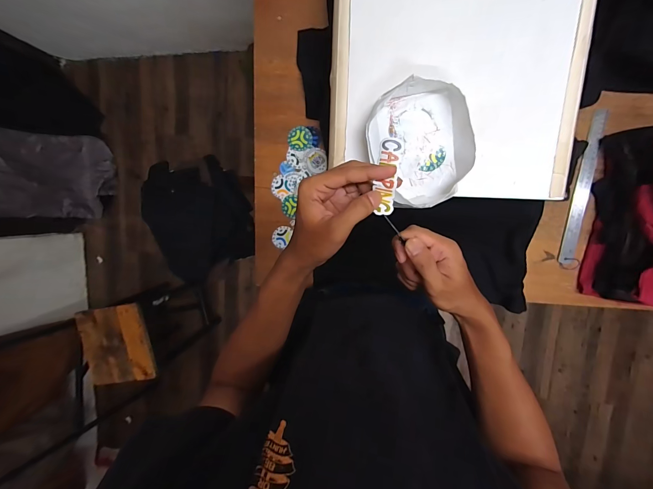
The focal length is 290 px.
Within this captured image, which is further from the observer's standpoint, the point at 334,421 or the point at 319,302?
the point at 319,302

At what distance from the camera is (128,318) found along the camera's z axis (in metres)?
1.089

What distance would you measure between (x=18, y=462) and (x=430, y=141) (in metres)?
1.809

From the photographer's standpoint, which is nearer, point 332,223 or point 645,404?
point 332,223

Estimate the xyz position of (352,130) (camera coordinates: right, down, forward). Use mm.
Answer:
(47, -201, 521)

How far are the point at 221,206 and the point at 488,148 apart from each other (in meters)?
0.735

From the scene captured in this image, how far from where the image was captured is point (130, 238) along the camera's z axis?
1.711 meters

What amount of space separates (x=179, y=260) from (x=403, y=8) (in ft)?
2.932

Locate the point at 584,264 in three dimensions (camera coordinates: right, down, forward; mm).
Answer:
(573, 45, 651)

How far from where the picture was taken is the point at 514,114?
0.484 m

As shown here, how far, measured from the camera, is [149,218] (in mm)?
949

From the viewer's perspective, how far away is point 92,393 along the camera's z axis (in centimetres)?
169.7

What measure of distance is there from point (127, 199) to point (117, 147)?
0.293 meters

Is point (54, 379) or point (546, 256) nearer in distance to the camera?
point (546, 256)

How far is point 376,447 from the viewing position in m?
0.333

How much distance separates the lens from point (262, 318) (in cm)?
37.0

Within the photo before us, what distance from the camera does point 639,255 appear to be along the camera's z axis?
1.889 ft

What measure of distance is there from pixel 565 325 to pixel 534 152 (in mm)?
1364

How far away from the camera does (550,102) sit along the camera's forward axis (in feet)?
1.561

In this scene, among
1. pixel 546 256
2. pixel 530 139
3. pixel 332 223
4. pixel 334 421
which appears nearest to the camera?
pixel 332 223

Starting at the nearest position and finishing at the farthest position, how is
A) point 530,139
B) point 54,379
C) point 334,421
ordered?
point 334,421, point 530,139, point 54,379

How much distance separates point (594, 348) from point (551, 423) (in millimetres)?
444

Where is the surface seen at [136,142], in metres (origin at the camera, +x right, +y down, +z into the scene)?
(-1.047, -0.560, 1.634)
